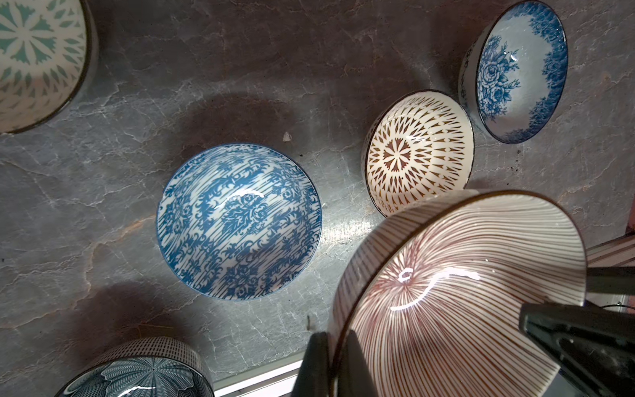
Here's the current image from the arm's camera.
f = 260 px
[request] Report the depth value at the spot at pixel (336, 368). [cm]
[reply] about 7.4 centimetres
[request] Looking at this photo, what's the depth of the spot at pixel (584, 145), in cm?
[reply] about 35.9 centimetres
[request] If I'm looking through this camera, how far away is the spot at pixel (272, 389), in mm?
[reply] about 310 millimetres
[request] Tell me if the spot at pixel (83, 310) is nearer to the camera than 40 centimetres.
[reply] yes
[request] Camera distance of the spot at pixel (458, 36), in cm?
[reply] about 26.7 centimetres
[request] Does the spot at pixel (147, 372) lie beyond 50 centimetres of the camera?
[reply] no
